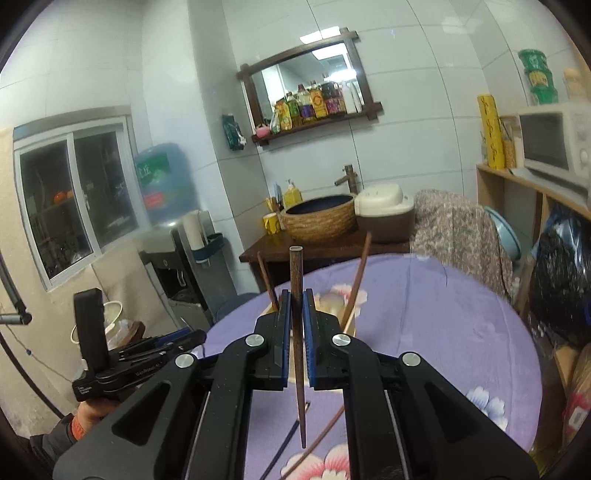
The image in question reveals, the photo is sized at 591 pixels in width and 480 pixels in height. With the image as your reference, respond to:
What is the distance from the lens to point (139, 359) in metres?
0.159

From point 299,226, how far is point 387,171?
0.597m

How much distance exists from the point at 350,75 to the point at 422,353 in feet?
4.197

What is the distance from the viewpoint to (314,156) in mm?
1238

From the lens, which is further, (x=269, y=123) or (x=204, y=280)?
(x=269, y=123)

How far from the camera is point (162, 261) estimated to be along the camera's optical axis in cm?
102.8

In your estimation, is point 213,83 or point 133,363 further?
point 213,83

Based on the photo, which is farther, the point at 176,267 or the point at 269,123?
the point at 269,123

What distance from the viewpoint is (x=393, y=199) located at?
74.7 cm

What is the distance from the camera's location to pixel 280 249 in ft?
3.454

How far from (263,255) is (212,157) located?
541 mm

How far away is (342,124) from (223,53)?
89.6 cm

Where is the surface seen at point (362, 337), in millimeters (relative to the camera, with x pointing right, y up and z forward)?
(138, -206, 427)

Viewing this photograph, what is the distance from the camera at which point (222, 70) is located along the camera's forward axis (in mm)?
1028

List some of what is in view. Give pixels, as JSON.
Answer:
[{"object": "upright chopstick", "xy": [297, 332]}]

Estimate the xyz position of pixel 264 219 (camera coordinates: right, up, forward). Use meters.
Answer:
(-0.185, 0.109, 1.313)

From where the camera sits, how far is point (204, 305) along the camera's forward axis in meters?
1.068

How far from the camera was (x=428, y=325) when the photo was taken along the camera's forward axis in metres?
0.388
